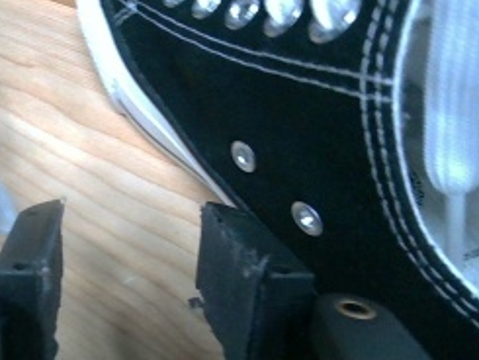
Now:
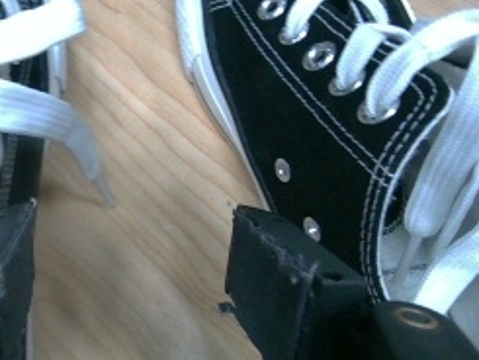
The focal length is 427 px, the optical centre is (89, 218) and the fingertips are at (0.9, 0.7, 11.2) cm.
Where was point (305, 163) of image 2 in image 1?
[268, 131]
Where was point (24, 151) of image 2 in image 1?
out of view
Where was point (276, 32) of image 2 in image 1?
[189, 11]
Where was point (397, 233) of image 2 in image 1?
[429, 203]
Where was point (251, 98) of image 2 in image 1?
[183, 93]
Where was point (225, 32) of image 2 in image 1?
[138, 38]
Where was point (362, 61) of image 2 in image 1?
out of view
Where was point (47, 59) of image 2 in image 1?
out of view
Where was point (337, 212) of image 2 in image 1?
[331, 176]
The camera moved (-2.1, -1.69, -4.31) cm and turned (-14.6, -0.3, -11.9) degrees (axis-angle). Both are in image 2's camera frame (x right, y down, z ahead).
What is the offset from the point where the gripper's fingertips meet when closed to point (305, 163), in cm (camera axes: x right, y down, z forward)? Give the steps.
In image 1: (268, 131)
Lens distortion: small
Corrected for the turn = (268, 131) rotated by (14.6, 0.3, 11.9) degrees = (312, 53)
Shift in y = 53 - 163 = -110 px
Pixels from centre = 53 - 218 = -165 px
Depth = (focal length × move down - pixels from centre × move ahead) / shift = (427 × (-1.69) - (-165) × (-4.31)) / (-110) = (-721.63 - 711.15) / (-110) = -1432.78 / (-110) = 13.0 cm
Right of the camera = (x - centre x) × depth / focal length = (305 - 89) × 13.0 / 427 = 6.6 cm
Down from the camera = (y - centre y) × depth / focal length = (163 - 218) × 13.0 / 427 = -1.7 cm
Offset = (right, down, depth) - fingertips = (6.6, -1.7, 13.0) - (0.9, 0.7, 11.2) = (5.7, -2.4, 1.8) cm
Between the fingers? no
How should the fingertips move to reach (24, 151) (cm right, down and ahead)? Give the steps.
In image 1: out of view, so can't triangulate
Depth by eye ≈ 12.9 cm
Right of the camera = (x - centre x) × depth / focal length = (24 - 89) × 12.9 / 427 = -2.0 cm
Down from the camera = (y - centre y) × depth / focal length = (151 - 218) × 12.9 / 427 = -2.0 cm
Offset = (right, down, depth) - fingertips = (-2.0, -2.0, 12.9) - (0.9, 0.7, 11.2) = (-2.9, -2.7, 1.7) cm
Between the fingers? no
